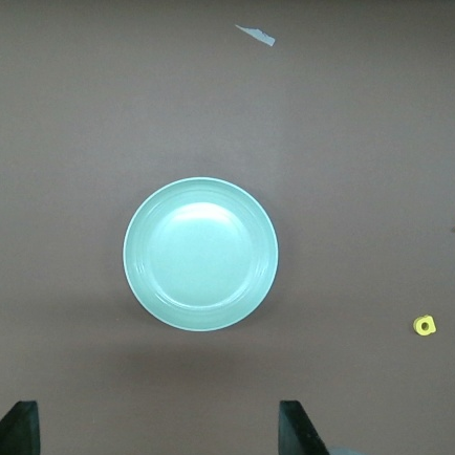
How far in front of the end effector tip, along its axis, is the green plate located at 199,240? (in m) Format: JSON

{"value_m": 0.380}

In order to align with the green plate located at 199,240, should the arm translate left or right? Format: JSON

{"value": "right"}

